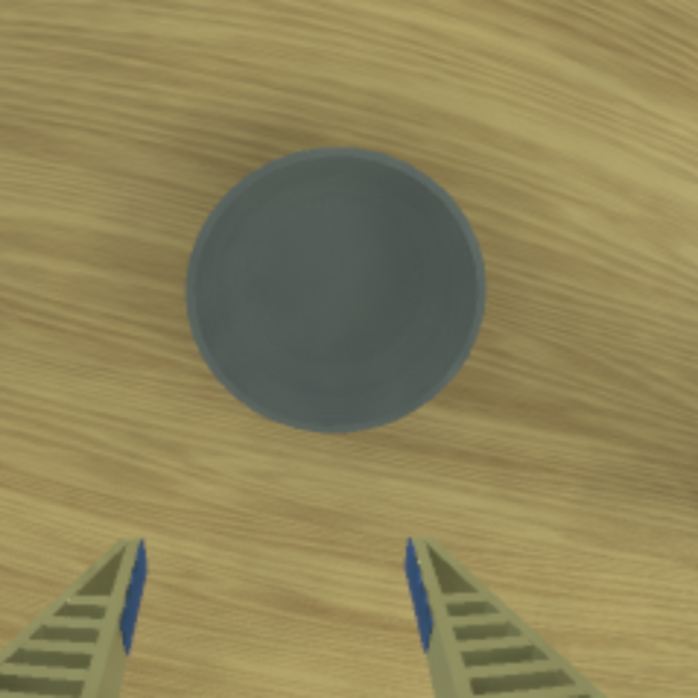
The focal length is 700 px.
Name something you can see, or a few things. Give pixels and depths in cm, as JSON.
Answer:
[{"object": "bowl", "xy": [337, 290], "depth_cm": 24.7}]

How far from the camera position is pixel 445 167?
23.7cm

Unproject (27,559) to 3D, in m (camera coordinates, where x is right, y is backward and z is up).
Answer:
(-0.147, -0.288, -0.097)

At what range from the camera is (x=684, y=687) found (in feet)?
1.172

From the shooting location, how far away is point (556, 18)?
0.218m

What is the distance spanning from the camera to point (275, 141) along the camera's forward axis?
0.229 m

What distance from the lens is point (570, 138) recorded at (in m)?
0.235

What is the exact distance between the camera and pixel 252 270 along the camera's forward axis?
240mm

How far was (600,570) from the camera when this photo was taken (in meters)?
0.312

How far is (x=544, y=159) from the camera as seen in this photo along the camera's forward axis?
0.237m

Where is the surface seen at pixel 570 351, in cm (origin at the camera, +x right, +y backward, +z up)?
(8.7, -26.6, -0.1)
